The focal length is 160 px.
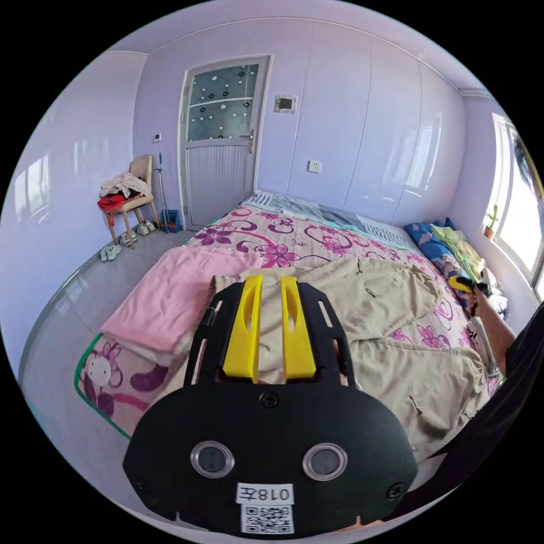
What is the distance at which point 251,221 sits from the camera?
73.6cm

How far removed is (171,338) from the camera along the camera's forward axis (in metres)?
0.217

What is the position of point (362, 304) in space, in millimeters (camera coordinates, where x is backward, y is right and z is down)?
(-428, 268, 82)

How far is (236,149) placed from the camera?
1153mm

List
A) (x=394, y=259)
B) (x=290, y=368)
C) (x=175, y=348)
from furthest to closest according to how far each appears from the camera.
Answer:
(x=394, y=259), (x=175, y=348), (x=290, y=368)

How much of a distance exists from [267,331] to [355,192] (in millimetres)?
1460

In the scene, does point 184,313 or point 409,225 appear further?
point 409,225

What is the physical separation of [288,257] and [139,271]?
1.431 m

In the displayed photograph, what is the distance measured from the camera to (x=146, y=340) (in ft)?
0.658

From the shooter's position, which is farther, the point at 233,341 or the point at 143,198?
the point at 143,198

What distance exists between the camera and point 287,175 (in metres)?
1.241

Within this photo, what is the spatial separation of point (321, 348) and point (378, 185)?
162.9cm

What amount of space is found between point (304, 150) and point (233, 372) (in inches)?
59.71

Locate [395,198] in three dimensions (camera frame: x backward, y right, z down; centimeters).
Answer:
(-112.5, 115.4, -73.7)

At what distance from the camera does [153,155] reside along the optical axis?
113.9 cm

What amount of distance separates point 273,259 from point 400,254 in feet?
2.720

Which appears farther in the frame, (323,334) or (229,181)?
(229,181)

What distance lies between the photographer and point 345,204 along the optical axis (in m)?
1.293

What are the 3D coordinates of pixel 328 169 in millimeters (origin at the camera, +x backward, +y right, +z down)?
(-1135, 471, -917)

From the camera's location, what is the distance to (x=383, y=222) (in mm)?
1295

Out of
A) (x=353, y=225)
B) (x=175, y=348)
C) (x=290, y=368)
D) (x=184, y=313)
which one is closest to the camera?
(x=290, y=368)

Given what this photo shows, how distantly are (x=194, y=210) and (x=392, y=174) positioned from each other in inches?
81.64

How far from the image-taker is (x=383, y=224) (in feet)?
4.104
